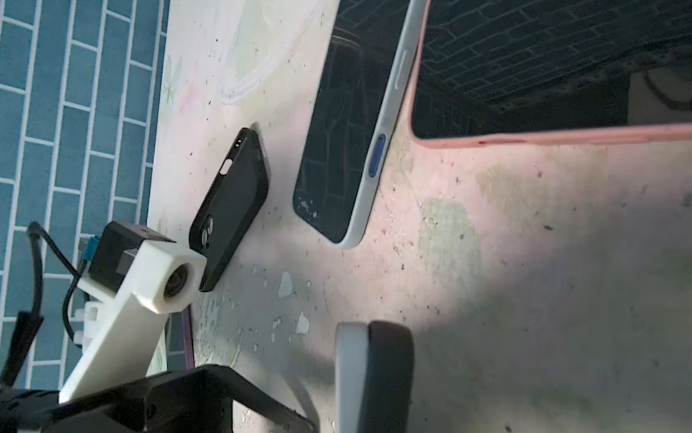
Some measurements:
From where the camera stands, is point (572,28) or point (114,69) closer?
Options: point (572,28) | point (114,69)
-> point (572,28)
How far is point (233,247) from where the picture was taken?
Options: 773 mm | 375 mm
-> 375 mm
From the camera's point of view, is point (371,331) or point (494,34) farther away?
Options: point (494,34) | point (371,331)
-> point (494,34)
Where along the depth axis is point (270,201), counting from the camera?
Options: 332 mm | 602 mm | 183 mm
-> 332 mm
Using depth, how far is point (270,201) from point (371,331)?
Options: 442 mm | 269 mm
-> 269 mm
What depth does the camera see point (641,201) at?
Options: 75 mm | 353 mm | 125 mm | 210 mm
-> 125 mm
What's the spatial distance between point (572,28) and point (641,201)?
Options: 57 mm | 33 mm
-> 57 mm
